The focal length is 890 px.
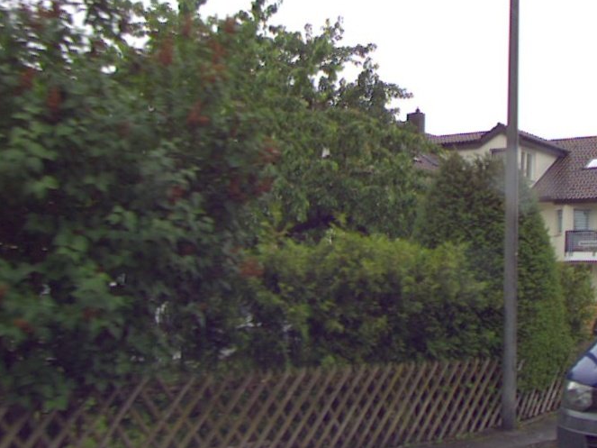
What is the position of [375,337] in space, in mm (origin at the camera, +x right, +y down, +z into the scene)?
(752, 1076, 8744)

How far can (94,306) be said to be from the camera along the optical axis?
217 inches

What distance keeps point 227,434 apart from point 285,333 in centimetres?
161

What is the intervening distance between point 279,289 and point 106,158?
2.87 m

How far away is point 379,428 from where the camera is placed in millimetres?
9271

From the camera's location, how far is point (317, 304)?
337 inches

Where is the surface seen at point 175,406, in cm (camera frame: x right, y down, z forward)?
(-101, 142, 716)

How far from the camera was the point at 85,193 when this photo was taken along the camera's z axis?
588cm

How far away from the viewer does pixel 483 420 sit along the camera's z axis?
9.98 metres

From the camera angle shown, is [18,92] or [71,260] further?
[18,92]

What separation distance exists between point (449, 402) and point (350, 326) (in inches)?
65.2

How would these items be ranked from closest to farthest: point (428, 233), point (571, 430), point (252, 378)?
1. point (571, 430)
2. point (252, 378)
3. point (428, 233)

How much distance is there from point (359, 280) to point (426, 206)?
296 centimetres

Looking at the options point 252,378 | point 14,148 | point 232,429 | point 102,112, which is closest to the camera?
point 14,148

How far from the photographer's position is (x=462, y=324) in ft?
33.5

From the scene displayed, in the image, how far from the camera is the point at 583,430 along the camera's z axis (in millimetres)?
5945

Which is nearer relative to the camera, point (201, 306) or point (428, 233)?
point (201, 306)

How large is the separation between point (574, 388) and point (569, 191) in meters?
38.1

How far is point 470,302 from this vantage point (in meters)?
9.82

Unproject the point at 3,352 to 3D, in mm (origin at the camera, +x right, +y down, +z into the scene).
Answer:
(-2053, 863, 6109)

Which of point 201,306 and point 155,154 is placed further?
point 201,306

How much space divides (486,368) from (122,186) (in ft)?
16.3

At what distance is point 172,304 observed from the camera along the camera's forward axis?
22.6 feet
